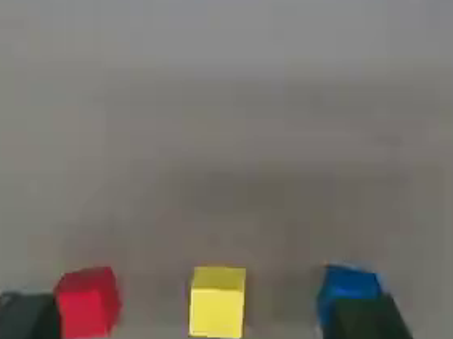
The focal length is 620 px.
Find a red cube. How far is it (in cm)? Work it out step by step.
Location: (85, 301)
Opposite edges: (82, 269), (94, 338)
Span in pixels = sqrt((94 - 82)^2 + (338 - 269)^2) = 70 px
Real span ≈ 6.7 cm
Distance from the camera = focal length * real span / span in pixels = 620 * 6.7 / 70 = 59.3 cm
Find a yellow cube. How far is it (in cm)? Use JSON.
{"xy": [217, 301], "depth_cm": 56.8}
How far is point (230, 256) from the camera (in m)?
0.61
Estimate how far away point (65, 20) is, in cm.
56.8
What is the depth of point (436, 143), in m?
0.58
